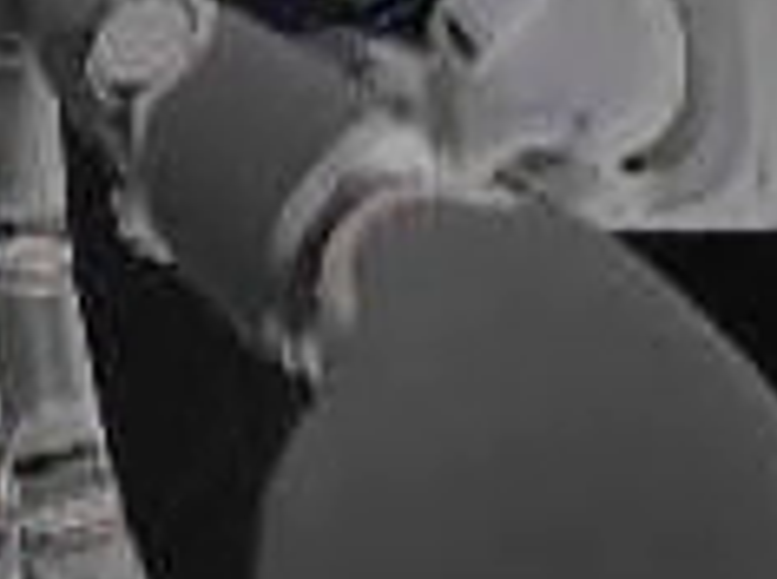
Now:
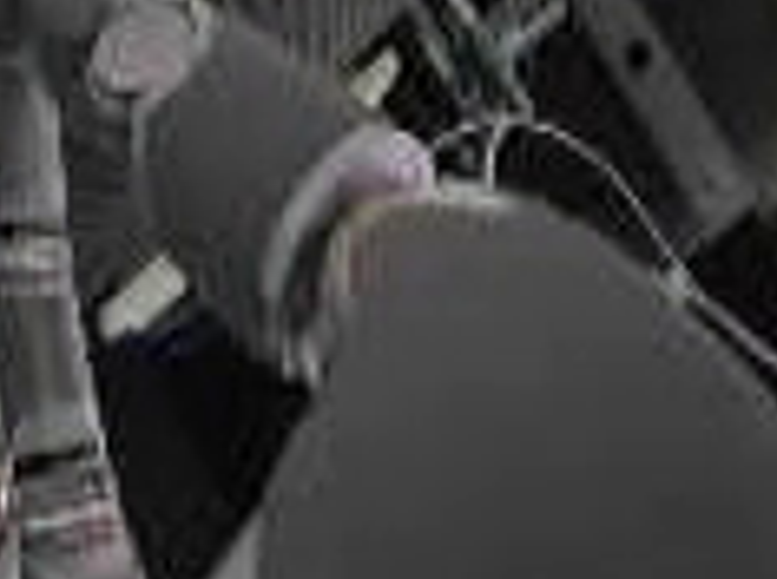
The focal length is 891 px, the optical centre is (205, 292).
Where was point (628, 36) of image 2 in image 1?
out of view
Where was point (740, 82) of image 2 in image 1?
out of view
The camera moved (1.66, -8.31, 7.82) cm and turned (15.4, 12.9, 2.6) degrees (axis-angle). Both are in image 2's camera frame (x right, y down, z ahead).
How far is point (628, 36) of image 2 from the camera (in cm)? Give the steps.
In image 1: out of view, so can't triangulate
Depth by eye: about 106.6 cm
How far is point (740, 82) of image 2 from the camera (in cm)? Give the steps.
In image 1: out of view, so can't triangulate
Depth by eye: about 112.2 cm
